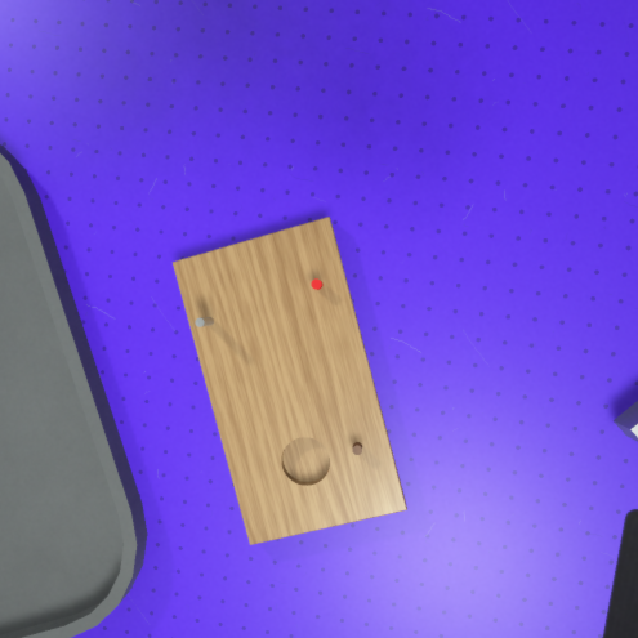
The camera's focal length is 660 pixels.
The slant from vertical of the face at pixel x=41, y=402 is 90°.
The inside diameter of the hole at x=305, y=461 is 2.4 cm.
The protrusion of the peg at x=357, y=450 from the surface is 0.8 cm.
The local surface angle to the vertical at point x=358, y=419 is 90°.
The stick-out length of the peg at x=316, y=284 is 0.8 cm.
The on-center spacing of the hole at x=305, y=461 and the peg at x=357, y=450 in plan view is 2.6 cm.
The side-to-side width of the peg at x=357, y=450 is 0.5 cm.
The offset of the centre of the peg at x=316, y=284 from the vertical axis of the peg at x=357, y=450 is 8.0 cm.
